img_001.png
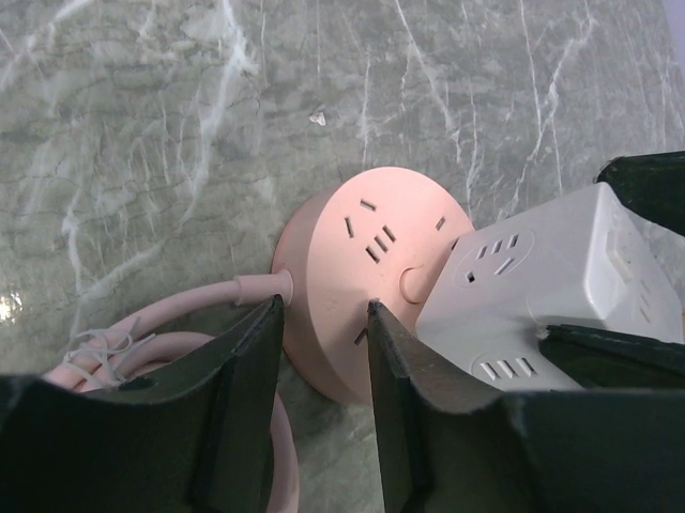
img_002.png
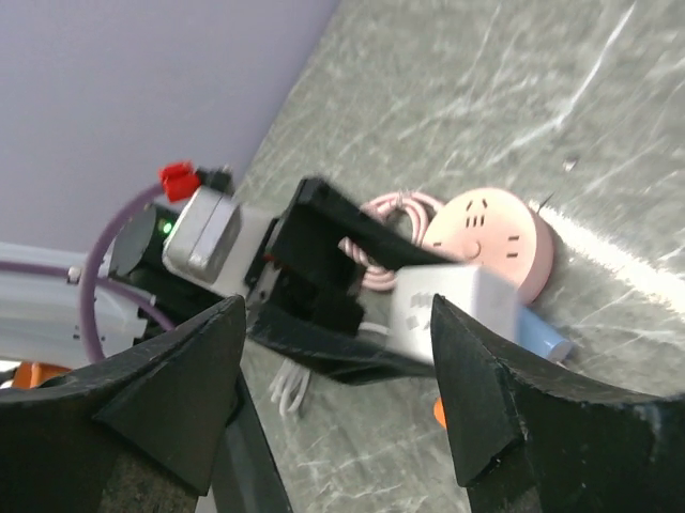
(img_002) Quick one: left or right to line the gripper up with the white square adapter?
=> right
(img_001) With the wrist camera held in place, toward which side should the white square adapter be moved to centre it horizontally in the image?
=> left
